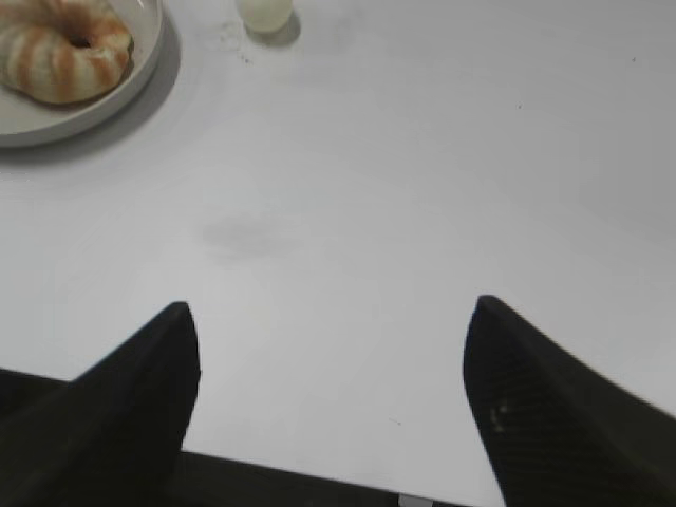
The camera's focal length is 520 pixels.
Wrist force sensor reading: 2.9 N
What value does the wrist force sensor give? The wrist force sensor reads 2.9 N.
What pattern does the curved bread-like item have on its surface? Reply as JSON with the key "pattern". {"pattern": "stripes"}
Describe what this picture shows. Two dark gripper fingers reach over a mostly empty white table, with a croissant-like item on a pale dish and a small pale rounded object near the top edge.
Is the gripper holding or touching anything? The gripper isn't holding anything; its fingers are open with nothing between them but the table surface.
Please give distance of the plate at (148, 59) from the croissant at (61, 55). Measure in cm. 6 centimetres
